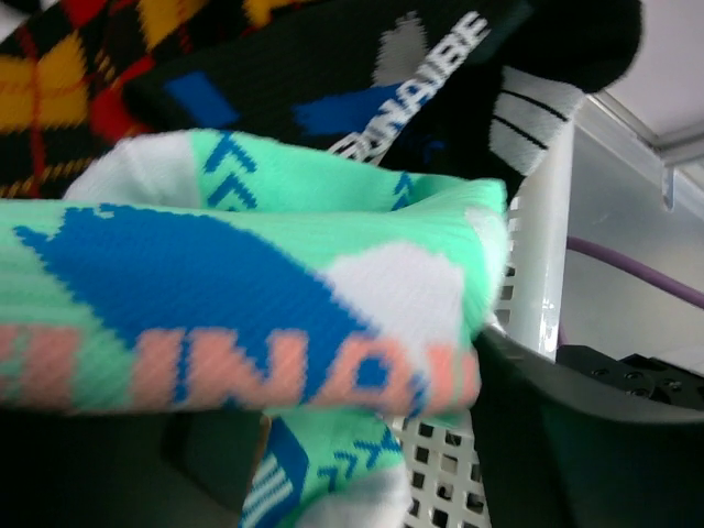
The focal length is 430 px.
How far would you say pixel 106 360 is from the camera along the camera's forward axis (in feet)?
0.208

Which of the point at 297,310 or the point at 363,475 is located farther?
the point at 363,475

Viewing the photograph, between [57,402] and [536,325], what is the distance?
15.5 cm

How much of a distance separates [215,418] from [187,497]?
17mm

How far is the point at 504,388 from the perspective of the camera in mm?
96

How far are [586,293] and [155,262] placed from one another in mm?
373

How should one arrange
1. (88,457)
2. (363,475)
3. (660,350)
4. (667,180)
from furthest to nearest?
1. (667,180)
2. (660,350)
3. (363,475)
4. (88,457)

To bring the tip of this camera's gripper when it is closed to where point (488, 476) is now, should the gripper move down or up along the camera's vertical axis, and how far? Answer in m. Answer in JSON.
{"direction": "down", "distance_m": 0.035}

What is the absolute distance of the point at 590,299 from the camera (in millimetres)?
366

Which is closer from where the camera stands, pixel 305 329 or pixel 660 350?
pixel 305 329

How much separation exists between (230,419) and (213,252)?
5.0cm

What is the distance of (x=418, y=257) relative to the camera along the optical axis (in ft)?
0.349

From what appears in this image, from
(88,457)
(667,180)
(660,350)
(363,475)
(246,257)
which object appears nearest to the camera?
(88,457)

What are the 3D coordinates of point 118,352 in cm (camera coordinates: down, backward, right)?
(1.3, -6.4, -3.6)

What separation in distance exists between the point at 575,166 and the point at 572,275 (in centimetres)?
9.9

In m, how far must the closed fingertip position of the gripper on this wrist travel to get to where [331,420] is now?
0.048

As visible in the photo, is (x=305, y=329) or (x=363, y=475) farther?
(x=363, y=475)

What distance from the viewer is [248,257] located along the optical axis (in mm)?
75

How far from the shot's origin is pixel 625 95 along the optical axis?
0.415 metres

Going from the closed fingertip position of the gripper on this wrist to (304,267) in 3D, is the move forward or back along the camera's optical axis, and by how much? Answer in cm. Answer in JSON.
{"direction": "back", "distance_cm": 6.8}

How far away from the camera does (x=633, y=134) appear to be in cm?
43.3

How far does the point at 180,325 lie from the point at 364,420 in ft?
0.398

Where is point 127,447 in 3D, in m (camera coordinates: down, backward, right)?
(0.026, -0.061, -0.033)

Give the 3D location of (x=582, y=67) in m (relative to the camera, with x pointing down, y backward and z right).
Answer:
(-0.075, -0.161, 0.085)

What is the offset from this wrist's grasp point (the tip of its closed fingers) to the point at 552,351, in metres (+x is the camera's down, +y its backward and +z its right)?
(0.015, -0.020, 0.076)

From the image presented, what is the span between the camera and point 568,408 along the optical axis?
0.219 ft

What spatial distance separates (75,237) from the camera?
0.072 m
